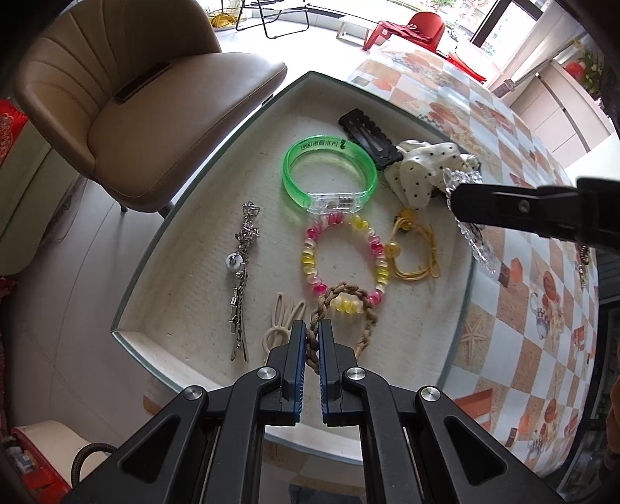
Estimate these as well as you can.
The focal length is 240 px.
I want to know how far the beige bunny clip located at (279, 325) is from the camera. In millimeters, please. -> 155
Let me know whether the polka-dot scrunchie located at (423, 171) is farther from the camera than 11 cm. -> yes
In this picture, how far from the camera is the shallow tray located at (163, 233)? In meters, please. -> 0.133
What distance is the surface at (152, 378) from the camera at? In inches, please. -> 5.3
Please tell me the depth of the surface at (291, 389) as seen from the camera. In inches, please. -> 3.0
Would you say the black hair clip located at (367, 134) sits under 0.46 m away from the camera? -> yes
